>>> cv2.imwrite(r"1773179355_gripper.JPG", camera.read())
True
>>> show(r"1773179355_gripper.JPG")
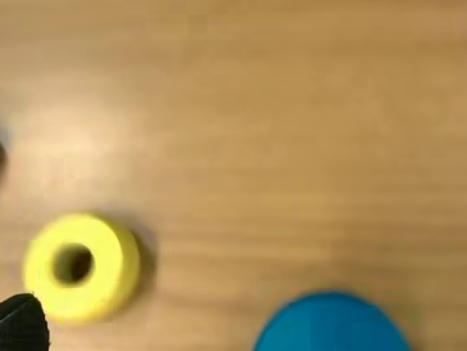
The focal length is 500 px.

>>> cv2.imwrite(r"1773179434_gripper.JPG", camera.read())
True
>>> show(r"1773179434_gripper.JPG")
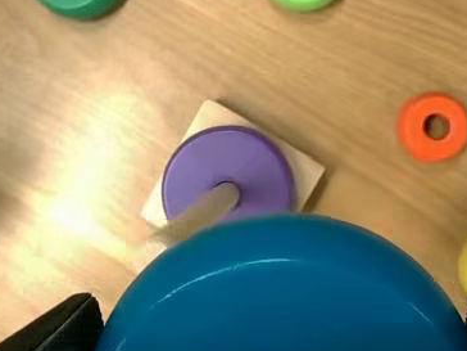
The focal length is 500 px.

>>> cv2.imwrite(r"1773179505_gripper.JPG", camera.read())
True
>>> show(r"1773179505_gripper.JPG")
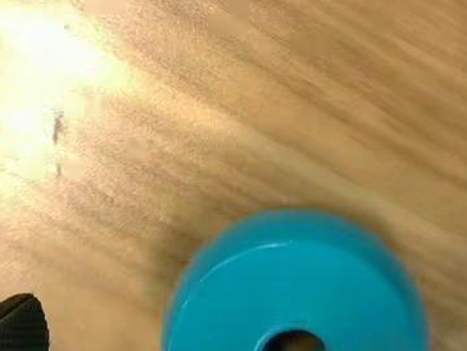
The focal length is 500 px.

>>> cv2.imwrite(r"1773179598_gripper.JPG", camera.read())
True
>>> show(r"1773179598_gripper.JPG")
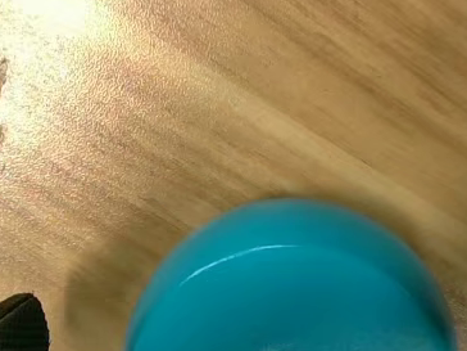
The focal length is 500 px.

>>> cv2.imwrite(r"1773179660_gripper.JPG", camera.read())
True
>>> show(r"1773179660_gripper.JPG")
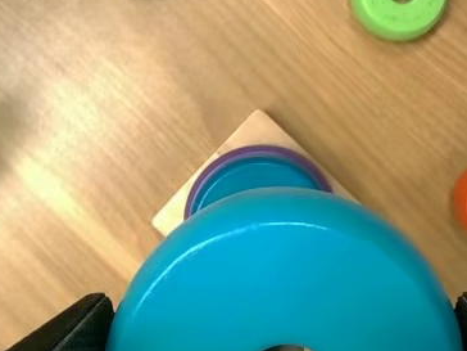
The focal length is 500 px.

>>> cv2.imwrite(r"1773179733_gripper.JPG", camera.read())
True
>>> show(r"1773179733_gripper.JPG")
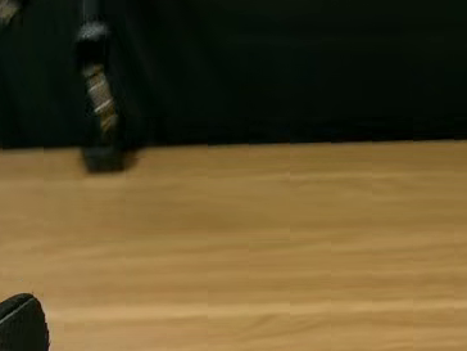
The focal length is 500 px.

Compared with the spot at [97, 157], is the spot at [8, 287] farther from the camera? nope
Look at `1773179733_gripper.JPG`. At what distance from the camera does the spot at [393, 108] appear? 70.0 cm
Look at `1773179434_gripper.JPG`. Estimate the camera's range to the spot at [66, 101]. 33.5 cm
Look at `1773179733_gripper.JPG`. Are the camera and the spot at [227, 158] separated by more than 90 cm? nope
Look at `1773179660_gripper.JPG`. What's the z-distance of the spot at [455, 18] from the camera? 27.1 cm
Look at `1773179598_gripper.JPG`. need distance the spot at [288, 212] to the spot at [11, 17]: 6.4 cm
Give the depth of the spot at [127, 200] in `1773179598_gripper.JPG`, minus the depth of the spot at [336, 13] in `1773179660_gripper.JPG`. -17.3 cm
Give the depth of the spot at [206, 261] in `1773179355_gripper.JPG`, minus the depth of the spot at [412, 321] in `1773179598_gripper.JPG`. 15.6 cm
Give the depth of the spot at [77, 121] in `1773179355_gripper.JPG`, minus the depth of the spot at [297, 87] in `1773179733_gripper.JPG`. -42.3 cm
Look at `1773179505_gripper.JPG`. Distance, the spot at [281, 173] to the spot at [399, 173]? 2.9 cm
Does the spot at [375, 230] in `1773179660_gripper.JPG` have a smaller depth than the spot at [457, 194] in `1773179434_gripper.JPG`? yep
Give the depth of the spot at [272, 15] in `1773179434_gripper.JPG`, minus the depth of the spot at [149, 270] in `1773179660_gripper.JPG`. 22.8 cm
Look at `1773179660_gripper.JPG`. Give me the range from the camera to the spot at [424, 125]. 27.7 cm
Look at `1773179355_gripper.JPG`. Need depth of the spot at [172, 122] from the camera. 26.0 cm
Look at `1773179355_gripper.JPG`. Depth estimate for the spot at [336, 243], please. 23.1 cm
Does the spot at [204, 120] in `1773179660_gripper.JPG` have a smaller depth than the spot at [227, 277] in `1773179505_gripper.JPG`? nope
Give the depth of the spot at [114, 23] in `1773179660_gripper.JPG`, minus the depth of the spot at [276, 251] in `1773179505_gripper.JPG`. 17.8 cm
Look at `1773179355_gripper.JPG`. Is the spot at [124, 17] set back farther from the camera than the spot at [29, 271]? yep
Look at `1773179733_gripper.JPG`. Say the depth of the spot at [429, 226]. 49.7 cm
